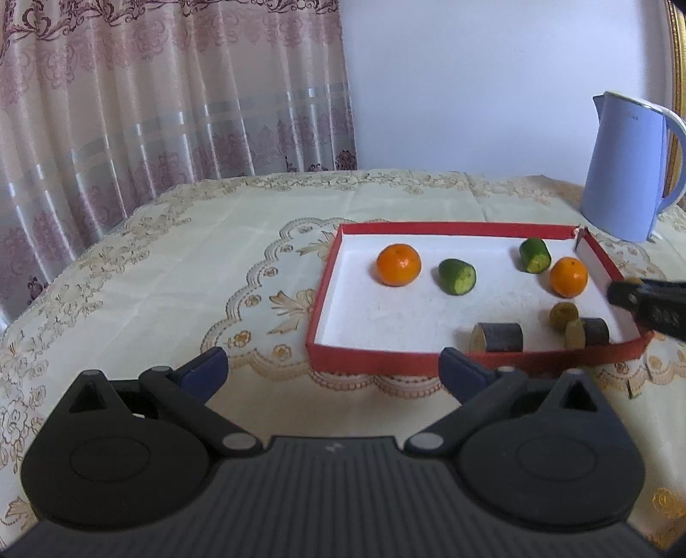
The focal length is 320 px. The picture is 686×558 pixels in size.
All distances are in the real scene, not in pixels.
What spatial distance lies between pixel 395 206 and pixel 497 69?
2.715 feet

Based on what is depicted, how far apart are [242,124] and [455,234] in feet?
2.64

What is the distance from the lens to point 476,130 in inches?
39.38

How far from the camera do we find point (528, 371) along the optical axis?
0.674 ft

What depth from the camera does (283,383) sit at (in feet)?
0.78

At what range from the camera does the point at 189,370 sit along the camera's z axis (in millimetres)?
100

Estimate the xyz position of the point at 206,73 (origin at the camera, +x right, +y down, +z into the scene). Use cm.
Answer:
(-39.1, -60.8, 78.4)

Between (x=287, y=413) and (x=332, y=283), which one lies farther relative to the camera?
(x=332, y=283)

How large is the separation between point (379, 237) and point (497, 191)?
0.998ft

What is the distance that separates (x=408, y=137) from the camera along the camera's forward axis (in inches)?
45.60

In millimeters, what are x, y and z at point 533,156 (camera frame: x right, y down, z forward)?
(716, -418, 934)

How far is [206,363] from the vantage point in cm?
11.0

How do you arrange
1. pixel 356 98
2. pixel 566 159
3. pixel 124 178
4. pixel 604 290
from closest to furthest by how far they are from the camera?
pixel 604 290 < pixel 124 178 < pixel 566 159 < pixel 356 98

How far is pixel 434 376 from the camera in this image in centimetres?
22.6

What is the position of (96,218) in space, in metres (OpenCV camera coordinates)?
(-0.613, -0.140, 0.652)

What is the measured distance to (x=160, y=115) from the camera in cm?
72.0

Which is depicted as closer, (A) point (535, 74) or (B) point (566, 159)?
(A) point (535, 74)

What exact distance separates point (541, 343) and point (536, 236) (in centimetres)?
16.1

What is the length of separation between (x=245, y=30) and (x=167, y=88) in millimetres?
312

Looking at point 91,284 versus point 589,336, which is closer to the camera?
point 589,336

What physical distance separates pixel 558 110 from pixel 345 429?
3.846 ft

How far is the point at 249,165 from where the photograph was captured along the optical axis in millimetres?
973

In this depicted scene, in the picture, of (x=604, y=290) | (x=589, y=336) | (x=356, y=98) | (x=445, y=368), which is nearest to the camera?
(x=445, y=368)
